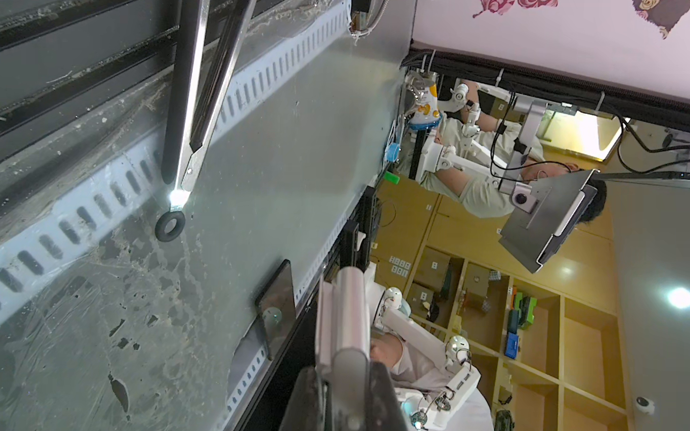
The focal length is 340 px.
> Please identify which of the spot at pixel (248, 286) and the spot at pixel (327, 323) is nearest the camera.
The spot at pixel (327, 323).
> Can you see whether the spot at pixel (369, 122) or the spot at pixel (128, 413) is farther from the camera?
The spot at pixel (369, 122).
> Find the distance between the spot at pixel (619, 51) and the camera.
61.5 cm.
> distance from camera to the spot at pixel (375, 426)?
7.3 cm.
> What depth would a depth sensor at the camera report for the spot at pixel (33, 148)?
16.0 cm.
